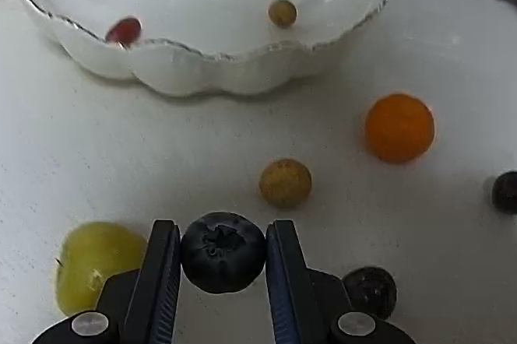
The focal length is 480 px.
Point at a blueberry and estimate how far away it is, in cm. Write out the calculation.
Position in the image: (222, 254)
Edges: (180, 253), (267, 253)
Span in the image = 267 − 180 = 87 px
Actual span ≈ 2.0 cm
Distance = focal length × actual span / span in the image = 480 × 2.0 / 87 = 11.0 cm
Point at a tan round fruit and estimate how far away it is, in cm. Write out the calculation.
Position in the image: (286, 181)
Edges: (258, 184), (312, 184)
Span in the image = 312 − 258 = 54 px
Actual span ≈ 2.9 cm
Distance = focal length × actual span / span in the image = 480 × 2.9 / 54 = 25.8 cm
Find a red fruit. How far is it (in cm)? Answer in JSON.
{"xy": [123, 31], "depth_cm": 34.7}
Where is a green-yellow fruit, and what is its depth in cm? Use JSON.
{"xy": [96, 262], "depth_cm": 17.7}
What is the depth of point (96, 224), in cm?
19.2
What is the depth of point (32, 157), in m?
0.274
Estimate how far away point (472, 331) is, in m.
0.200
